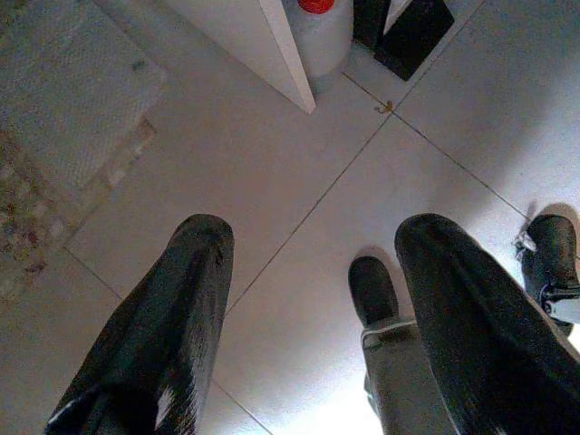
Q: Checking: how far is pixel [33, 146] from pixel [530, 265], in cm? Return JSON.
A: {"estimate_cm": 92.7}
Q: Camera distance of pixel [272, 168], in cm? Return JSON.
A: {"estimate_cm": 64.9}
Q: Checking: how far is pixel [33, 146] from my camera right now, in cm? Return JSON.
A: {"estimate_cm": 72.2}
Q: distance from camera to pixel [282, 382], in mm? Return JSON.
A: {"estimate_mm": 652}
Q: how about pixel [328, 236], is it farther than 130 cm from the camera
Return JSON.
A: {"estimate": false}
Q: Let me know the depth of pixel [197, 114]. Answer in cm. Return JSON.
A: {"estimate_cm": 66.6}
